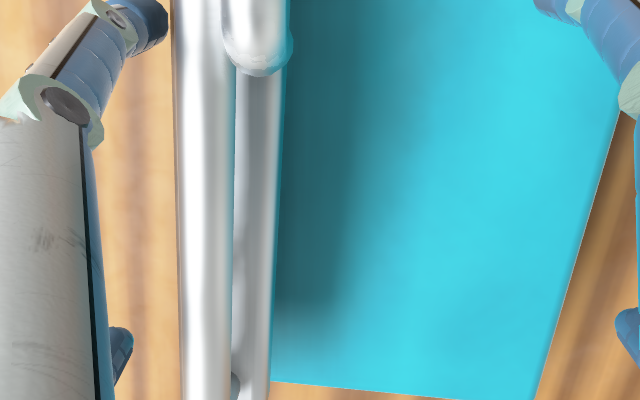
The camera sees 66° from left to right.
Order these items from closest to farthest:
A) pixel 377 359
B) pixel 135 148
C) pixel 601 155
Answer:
pixel 601 155 → pixel 377 359 → pixel 135 148

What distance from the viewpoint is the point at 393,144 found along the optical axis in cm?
20.2

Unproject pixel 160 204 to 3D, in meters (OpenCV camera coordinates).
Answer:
(-0.097, 0.003, 0.298)

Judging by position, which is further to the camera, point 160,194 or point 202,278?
point 160,194

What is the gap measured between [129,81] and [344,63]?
5.61 inches

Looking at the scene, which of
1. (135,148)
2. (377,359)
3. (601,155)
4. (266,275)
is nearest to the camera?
(266,275)

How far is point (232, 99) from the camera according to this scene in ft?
0.43

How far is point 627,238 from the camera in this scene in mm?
291

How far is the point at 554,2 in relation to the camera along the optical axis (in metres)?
0.12

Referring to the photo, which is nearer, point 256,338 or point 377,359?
point 256,338

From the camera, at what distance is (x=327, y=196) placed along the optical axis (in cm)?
21.1

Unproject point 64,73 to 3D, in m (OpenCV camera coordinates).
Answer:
(-0.041, -0.020, 0.079)

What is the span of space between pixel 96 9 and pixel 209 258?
7.1cm

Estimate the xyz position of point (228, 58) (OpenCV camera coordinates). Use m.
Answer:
(-0.024, -0.036, 0.126)

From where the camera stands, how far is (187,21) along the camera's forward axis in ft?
0.39

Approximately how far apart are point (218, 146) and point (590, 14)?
91 mm

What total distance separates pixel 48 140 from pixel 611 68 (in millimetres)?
88

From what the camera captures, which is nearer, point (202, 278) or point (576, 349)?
point (202, 278)

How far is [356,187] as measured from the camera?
8.23 inches

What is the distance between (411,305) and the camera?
0.748 feet

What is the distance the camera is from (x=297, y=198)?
0.696 ft

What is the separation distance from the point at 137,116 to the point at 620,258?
0.979ft

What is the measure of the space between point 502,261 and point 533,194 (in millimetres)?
33
